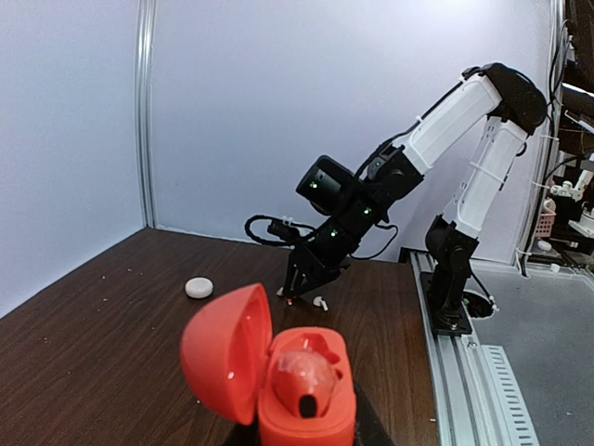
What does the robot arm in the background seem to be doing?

Reaching down towards the tabletop

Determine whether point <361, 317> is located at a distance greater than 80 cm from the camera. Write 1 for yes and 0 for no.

0

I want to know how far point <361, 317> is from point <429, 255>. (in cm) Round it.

32 cm

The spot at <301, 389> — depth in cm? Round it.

6 cm

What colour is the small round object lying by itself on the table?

The round object is white.

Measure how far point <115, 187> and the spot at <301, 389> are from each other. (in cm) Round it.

81 cm

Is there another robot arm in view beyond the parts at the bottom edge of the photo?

Yes, a jointed robot arm is in view further back.

